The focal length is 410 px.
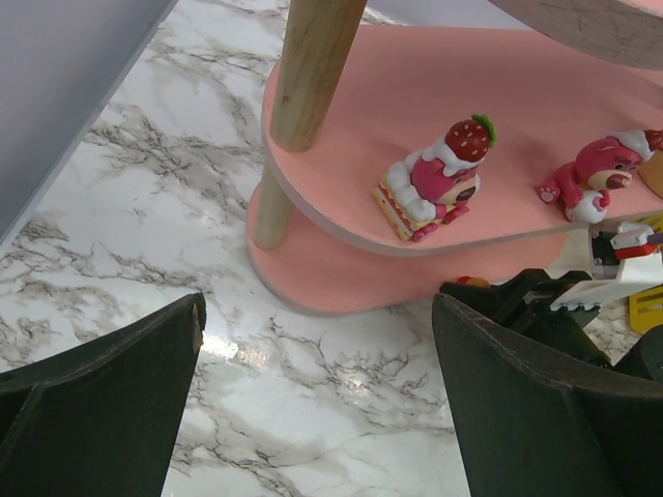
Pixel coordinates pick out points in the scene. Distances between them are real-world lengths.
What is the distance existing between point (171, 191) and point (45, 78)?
15.4 centimetres

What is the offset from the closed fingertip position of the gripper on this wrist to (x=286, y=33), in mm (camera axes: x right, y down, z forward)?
(-15, -118, 32)

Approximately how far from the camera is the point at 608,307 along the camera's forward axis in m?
0.511

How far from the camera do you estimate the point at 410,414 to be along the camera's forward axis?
0.403 meters

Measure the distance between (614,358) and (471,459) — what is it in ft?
1.608

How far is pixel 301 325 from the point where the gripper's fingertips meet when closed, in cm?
26.5

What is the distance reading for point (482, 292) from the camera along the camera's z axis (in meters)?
0.361

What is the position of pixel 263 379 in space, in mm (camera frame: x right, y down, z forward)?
(-66, 118, 381)

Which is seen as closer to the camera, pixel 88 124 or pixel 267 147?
pixel 267 147

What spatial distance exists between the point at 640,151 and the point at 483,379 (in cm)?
21.8

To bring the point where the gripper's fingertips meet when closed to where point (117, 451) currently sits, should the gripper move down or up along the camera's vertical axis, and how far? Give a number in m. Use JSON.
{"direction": "down", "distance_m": 0.027}

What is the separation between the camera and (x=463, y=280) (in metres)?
0.434

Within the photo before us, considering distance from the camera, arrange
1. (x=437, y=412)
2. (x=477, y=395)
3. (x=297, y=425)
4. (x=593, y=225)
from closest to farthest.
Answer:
(x=477, y=395), (x=593, y=225), (x=297, y=425), (x=437, y=412)

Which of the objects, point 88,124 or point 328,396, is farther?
point 88,124

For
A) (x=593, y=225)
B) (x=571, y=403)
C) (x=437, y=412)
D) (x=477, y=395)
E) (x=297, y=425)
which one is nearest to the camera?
(x=571, y=403)

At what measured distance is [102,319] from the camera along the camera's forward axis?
364 millimetres

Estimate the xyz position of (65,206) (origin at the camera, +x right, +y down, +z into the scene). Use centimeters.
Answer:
(-26.1, -4.6, 39.0)

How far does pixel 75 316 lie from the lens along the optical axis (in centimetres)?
35.9

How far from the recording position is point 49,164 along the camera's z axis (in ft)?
1.352

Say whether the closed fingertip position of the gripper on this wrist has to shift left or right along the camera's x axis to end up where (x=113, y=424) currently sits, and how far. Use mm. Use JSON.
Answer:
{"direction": "left", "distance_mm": 43}

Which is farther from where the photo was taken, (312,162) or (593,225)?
(593,225)

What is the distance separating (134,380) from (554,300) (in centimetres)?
28.9

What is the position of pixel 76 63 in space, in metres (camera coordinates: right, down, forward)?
(-0.270, -0.199, 0.420)

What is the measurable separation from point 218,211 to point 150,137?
113 millimetres

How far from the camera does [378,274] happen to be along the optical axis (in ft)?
1.364

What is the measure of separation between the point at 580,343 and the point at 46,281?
44.8cm

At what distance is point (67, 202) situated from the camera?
0.391 meters
